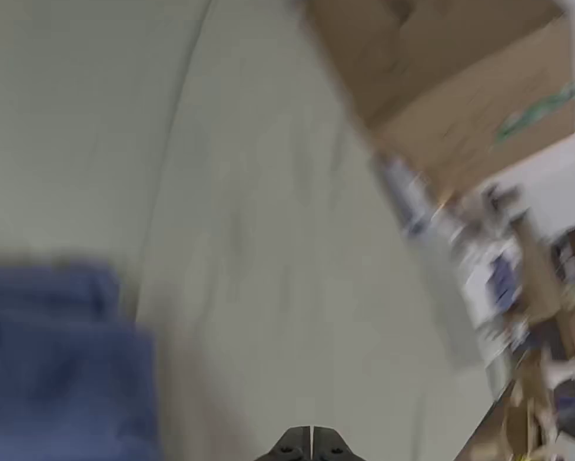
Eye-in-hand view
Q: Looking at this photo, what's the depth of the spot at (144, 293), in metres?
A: 0.195 metres
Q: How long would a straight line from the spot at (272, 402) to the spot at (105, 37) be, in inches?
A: 13.5 inches
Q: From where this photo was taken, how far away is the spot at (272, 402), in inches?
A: 9.0 inches
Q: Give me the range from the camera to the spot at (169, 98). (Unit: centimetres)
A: 27.9 centimetres
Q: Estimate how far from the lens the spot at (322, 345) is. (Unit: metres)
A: 0.300 metres
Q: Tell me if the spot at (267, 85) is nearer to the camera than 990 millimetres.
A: yes
